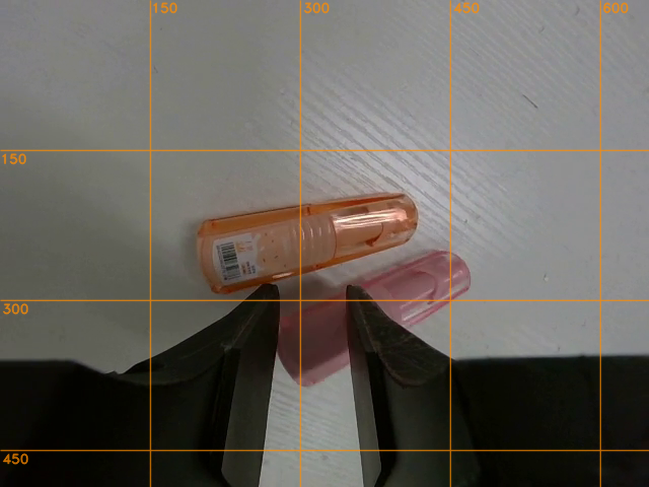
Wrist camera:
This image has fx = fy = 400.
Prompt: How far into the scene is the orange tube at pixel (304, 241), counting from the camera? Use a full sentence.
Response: The distance between the lens and the orange tube at pixel (304, 241) is 5.7 in.

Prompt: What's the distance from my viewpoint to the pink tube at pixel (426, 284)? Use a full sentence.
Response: From where the picture was taken, the pink tube at pixel (426, 284) is about 6.4 in away.

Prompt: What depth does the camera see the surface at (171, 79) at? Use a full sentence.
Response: The surface at (171, 79) sits 5.4 in from the camera.

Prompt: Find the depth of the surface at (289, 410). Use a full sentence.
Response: The z-distance from the camera to the surface at (289, 410) is 6.6 in.

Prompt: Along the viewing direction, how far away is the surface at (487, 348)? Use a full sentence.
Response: The camera's distance to the surface at (487, 348) comes out to 7.5 in.

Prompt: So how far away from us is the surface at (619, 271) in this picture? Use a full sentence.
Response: The surface at (619, 271) sits 8.1 in from the camera.

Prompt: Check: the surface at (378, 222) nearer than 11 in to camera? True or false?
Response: True

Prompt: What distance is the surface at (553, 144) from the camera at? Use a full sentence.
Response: The surface at (553, 144) is at a depth of 7.2 in.

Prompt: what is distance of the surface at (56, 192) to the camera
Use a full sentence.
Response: Judging by eye, the surface at (56, 192) is 5.2 in from the camera.

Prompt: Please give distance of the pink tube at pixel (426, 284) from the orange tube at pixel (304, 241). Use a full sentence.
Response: Measured in 3D, the distance from the pink tube at pixel (426, 284) to the orange tube at pixel (304, 241) is 2.2 in.

